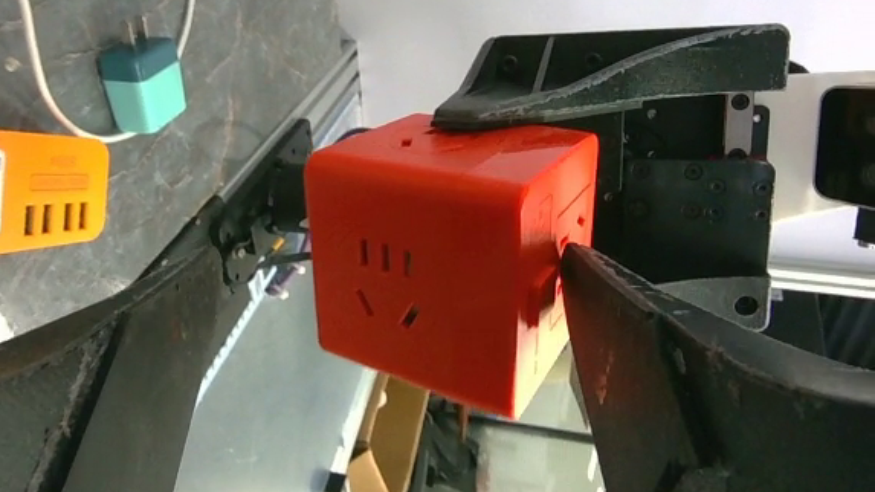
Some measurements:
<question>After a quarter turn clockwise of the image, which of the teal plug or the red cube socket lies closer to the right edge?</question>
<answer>the teal plug</answer>
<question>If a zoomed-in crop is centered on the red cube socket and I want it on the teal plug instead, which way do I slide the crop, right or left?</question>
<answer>left</answer>
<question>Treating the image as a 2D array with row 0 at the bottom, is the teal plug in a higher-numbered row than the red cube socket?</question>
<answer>yes</answer>
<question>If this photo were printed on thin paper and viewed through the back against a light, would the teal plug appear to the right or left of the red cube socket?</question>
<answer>right</answer>
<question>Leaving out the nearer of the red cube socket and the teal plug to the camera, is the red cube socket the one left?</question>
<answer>no</answer>
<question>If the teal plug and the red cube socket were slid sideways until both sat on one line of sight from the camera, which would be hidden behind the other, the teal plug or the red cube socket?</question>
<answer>the teal plug</answer>
